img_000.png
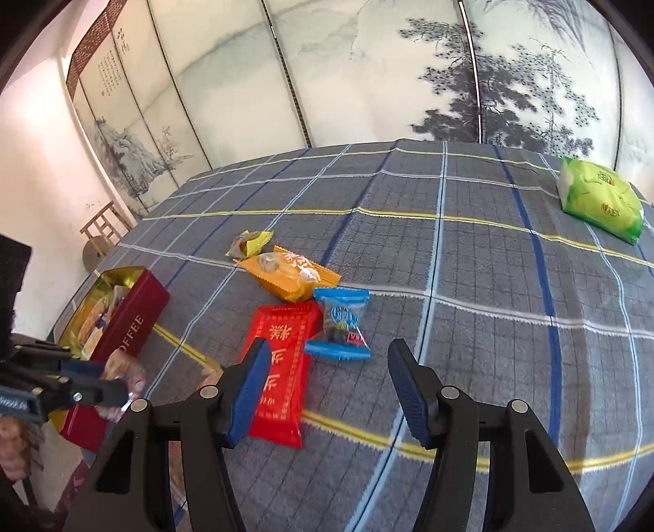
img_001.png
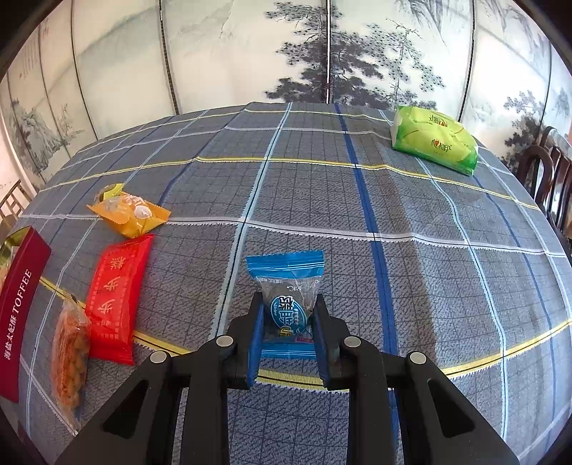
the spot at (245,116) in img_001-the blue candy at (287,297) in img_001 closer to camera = blue candy at (287,297) in img_001
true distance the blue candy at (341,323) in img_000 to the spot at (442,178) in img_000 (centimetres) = 26.7
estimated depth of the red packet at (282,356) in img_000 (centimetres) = 16.3
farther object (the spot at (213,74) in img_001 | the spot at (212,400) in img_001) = spot at (213,74) in img_001
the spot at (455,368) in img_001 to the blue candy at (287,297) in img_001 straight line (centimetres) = 11.8
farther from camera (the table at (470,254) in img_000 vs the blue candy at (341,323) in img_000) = table
